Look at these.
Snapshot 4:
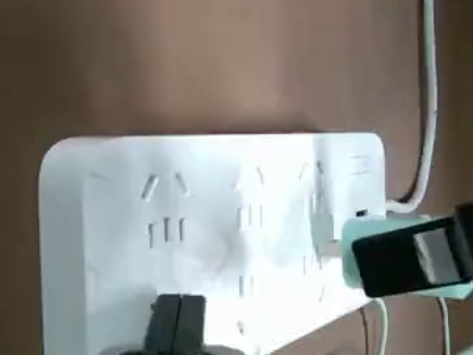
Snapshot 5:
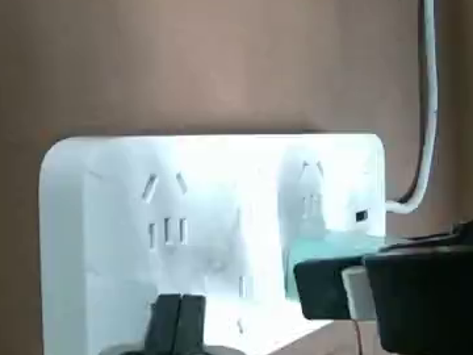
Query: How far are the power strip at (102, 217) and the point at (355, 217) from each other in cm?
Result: 14
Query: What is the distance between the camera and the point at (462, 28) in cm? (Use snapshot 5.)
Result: 46
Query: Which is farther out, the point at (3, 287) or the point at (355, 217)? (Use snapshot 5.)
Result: point at (355, 217)
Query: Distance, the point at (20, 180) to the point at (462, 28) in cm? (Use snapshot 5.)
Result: 43
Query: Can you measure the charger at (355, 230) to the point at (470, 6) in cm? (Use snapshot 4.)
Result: 35
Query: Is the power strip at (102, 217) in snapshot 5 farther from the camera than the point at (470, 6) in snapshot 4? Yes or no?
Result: no
